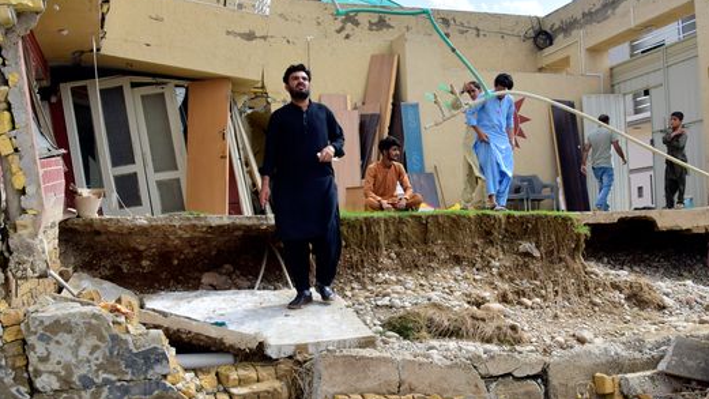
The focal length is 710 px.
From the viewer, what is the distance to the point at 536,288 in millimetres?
6100

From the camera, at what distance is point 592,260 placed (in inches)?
300

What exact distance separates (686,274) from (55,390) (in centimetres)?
673

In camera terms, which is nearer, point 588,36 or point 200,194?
point 200,194

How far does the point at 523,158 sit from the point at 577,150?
36.0 inches

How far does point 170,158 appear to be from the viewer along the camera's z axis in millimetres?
8815

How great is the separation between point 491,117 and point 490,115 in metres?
0.04

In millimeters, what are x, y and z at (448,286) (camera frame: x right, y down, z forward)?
(774, 717, 5761)

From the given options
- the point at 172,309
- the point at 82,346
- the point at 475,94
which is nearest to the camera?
the point at 82,346

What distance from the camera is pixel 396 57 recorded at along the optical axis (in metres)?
10.5

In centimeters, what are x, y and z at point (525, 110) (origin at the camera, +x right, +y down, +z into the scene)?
(265, -136, 1087)

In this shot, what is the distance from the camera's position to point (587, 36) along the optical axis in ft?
37.5

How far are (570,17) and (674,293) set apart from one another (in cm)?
655

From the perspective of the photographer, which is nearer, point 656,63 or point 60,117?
point 60,117

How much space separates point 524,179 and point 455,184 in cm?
108

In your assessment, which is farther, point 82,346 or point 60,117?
point 60,117

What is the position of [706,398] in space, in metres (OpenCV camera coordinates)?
(2.15, 1.21, 4.17)

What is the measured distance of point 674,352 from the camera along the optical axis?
169 inches

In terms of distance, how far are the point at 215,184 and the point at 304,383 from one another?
4946mm

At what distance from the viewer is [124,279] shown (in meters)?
5.31

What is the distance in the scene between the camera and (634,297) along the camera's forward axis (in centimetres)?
641

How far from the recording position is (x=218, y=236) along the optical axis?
17.9 feet

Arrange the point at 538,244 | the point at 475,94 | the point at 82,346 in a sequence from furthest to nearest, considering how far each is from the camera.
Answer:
the point at 475,94
the point at 538,244
the point at 82,346
